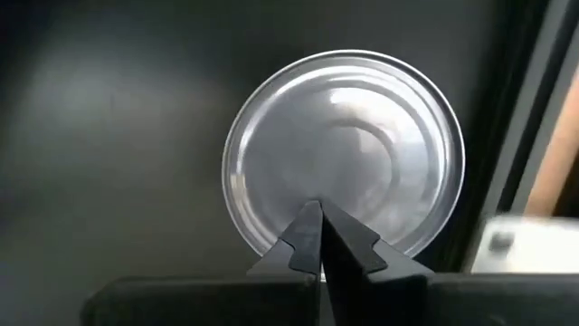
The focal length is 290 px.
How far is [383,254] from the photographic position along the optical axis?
2.65 inches

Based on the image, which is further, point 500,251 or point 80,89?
point 500,251

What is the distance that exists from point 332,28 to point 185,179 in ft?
0.32

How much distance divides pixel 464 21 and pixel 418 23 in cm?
2.0

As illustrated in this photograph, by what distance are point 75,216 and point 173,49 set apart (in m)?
0.10

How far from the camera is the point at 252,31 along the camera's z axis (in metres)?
0.12

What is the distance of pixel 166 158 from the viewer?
0.453 ft

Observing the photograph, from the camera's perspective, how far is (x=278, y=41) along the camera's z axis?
0.414 feet

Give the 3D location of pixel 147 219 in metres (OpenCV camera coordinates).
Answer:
(-0.074, 0.028, 0.146)

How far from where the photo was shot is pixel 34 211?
5.61 inches

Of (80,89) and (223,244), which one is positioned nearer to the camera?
(80,89)

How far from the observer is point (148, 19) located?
0.12 metres

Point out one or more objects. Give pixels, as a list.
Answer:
- silver lid (335, 181)
- silver-lidded tin (344, 154)

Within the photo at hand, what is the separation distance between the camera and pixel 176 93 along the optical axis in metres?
0.13

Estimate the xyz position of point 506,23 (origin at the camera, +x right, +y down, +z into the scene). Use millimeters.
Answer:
(91, -61, 127)

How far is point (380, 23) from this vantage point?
0.412 feet

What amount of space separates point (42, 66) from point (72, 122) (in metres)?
0.03
